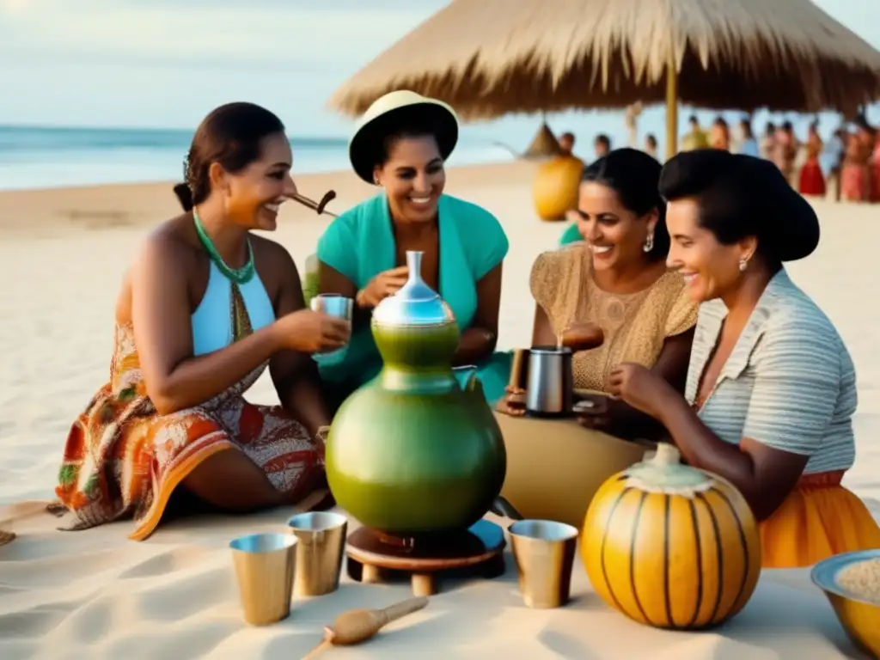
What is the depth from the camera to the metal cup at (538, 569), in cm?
232.8
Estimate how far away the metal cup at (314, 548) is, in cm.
245.9
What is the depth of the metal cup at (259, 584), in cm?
228.5
